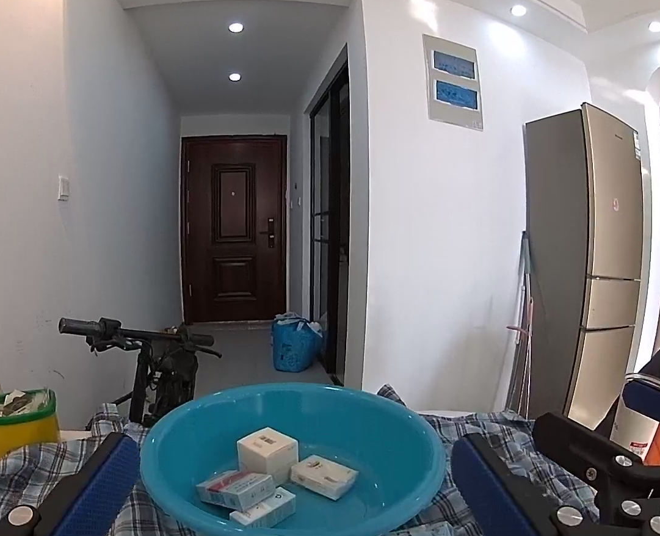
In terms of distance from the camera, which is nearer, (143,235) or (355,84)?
(355,84)

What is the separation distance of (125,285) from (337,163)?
5.215 feet

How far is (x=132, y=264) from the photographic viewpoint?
212.6cm

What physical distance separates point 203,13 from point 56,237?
1.622m

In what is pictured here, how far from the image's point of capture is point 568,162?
1.513 metres

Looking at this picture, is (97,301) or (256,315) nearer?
(97,301)

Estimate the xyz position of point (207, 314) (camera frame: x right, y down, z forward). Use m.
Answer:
(-1.412, 0.519, 4.145)

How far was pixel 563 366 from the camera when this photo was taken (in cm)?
155.6

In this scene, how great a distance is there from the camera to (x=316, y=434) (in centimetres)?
51.8

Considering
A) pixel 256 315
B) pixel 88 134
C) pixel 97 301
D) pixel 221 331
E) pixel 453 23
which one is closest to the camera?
pixel 88 134

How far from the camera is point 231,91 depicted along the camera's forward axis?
328.2cm

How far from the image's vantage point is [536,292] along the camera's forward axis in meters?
1.802

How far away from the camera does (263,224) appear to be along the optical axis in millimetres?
4205

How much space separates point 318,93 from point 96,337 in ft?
8.448

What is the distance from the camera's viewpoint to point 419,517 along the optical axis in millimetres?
350

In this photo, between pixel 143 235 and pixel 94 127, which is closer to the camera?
pixel 94 127

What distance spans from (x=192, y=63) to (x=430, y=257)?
2.356 meters

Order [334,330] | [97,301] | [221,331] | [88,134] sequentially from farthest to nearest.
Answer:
[221,331], [334,330], [97,301], [88,134]

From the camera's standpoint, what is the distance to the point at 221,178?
13.261ft

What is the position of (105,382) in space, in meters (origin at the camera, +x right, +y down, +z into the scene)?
(-1.072, 0.518, 1.499)

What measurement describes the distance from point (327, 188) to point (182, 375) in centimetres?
179.1

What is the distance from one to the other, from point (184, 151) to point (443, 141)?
316.2cm

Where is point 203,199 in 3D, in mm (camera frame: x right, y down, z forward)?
(-1396, -804, 4021)
